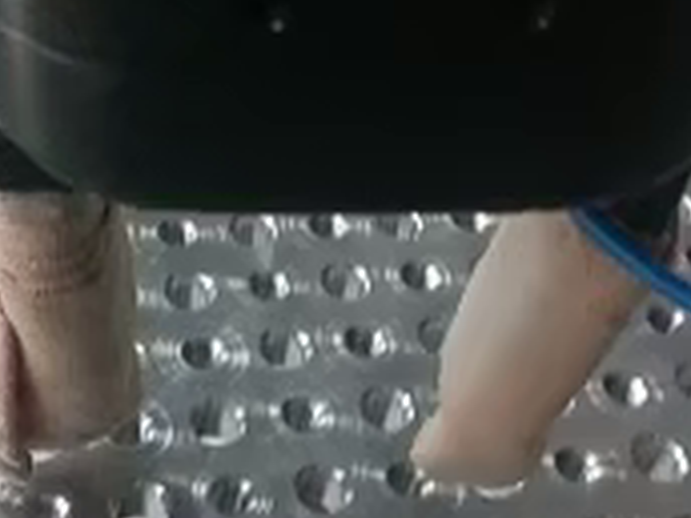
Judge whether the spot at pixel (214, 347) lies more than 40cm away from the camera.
no
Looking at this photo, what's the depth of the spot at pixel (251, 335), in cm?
It's roughly 20.7cm from the lens.
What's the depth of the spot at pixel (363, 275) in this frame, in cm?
Maybe 22.2cm.
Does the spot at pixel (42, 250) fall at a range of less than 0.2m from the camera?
yes
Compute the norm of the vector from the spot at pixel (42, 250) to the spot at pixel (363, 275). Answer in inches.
About 4.1in, straight-line.
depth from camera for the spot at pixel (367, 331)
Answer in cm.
About 21.3cm from the camera.
